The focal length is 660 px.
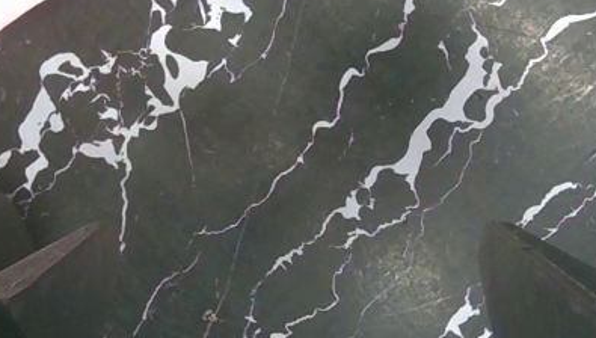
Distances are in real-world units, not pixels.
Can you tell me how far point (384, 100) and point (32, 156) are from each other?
0.513ft

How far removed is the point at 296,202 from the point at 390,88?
0.06m

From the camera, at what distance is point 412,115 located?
0.26m

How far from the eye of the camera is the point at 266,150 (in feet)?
0.89

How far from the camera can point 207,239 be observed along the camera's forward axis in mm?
286

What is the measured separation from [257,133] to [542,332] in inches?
6.88

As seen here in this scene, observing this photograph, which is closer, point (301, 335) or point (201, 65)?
point (201, 65)

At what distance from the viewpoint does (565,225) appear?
258 mm

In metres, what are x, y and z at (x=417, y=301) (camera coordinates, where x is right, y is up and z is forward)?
(0.050, -0.055, 0.276)

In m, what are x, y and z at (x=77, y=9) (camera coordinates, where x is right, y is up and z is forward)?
(-0.091, 0.066, 0.270)

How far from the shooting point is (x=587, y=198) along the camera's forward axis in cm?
25.4

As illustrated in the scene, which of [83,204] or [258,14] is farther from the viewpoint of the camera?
[83,204]

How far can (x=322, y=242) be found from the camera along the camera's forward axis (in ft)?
0.91

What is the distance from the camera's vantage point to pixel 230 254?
0.29 m

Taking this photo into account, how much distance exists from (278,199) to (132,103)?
7.4 cm

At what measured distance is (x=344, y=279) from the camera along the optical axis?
280 mm

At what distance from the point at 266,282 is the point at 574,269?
0.625 feet

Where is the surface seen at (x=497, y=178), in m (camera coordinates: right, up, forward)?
(0.079, -0.004, 0.258)

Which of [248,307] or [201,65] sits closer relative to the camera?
[201,65]

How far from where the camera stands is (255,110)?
26.8 cm

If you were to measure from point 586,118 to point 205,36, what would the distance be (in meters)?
0.15
